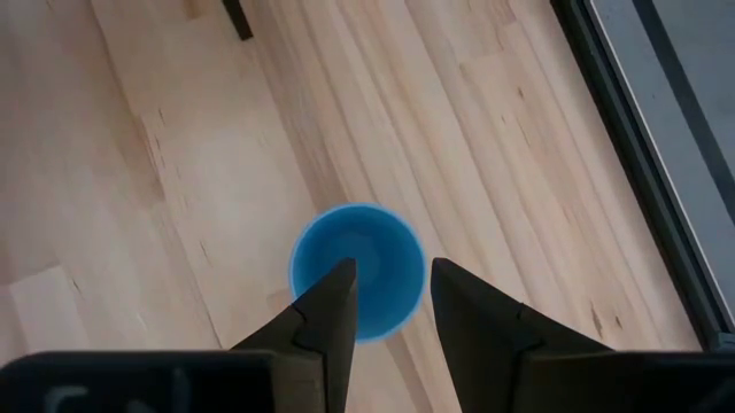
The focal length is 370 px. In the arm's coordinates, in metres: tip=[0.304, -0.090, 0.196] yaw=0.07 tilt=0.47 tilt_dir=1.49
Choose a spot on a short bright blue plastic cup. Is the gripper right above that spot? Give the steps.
Short bright blue plastic cup: at (338, 240)
Where the gripper would land: (358, 256)
Offset right in the picture: about -0.017 m
Offset up in the picture: about 0.014 m
Picture right, in the arm's axes = (cos(yaw), sin(yaw)) = (cos(0.07), sin(0.07)) = (0.998, 0.070)
Picture up, in the arm's axes = (-sin(yaw), cos(yaw)) = (-0.070, 0.998)
Move = offset right * picture right + offset up * picture up = -0.017 * (0.998, 0.070) + 0.014 * (-0.070, 0.998) = (-0.018, 0.013) m
Goal = tip + move = (0.304, -0.090) + (-0.018, 0.013) = (0.286, -0.077) m
Length of the move = sqrt((-0.018)^2 + 0.013^2) = 0.022 m
Lined up (within 0.02 m)? 0.022 >= 0.02, so no
